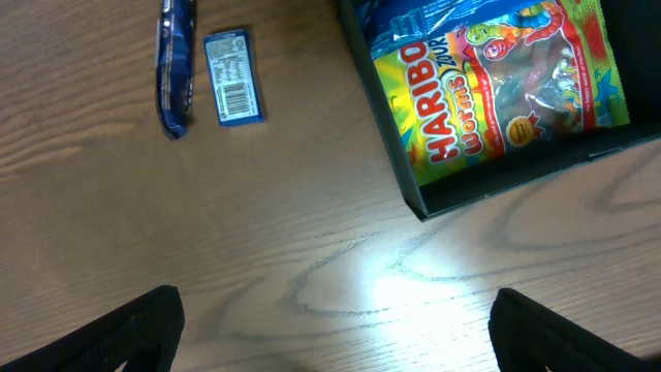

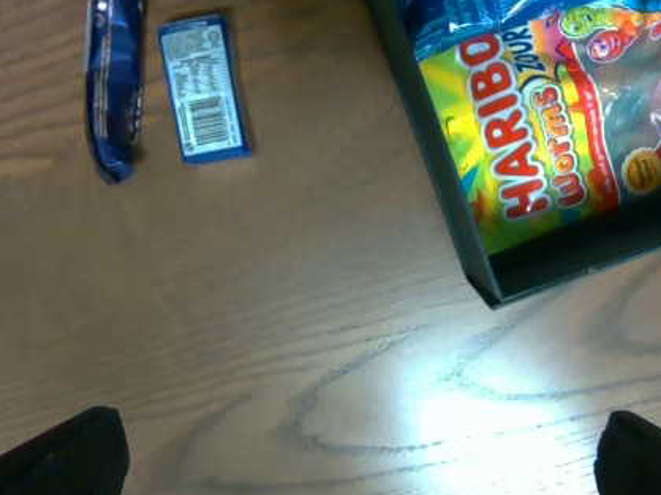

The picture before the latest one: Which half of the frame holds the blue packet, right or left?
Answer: left
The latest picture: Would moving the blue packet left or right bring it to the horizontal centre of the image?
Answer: right
